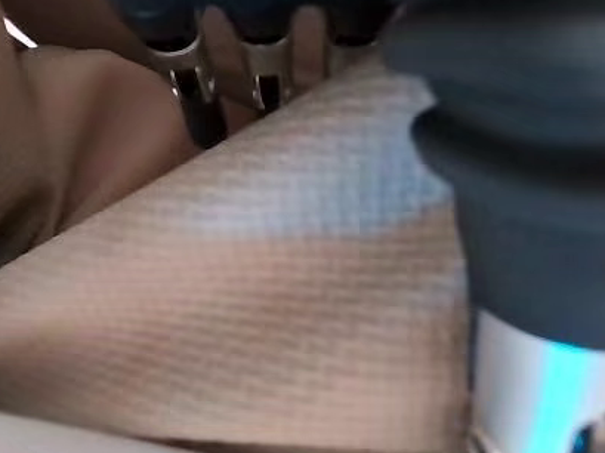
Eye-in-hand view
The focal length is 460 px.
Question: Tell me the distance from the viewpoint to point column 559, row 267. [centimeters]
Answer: 8.5 cm

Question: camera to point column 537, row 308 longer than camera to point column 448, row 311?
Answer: no

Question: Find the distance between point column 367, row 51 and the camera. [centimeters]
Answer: 14.9 cm

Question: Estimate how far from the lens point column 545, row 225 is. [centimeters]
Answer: 6.8 cm

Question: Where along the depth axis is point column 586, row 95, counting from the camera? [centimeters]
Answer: 6.0 cm

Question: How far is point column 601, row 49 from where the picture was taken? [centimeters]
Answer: 5.8 cm

